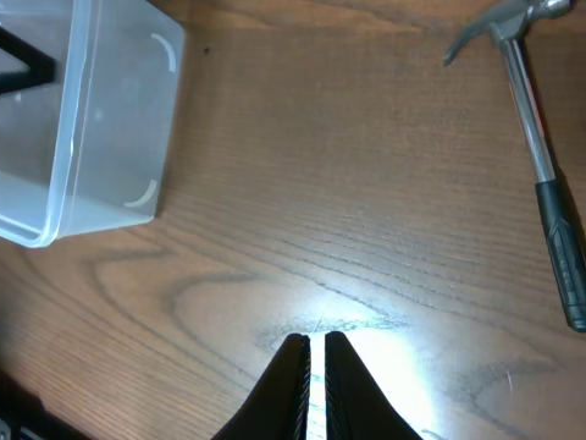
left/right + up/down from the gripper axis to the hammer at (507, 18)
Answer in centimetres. Move the gripper 11 cm right and 8 cm up.
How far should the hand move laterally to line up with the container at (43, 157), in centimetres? Something like 26 cm left.
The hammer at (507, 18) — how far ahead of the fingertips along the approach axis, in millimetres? 168 mm ahead.
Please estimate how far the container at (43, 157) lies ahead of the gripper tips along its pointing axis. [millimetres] I'd say 303 mm.
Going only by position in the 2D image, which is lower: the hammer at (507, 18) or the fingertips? In the 2D image, the fingertips appear lower than the hammer at (507, 18).
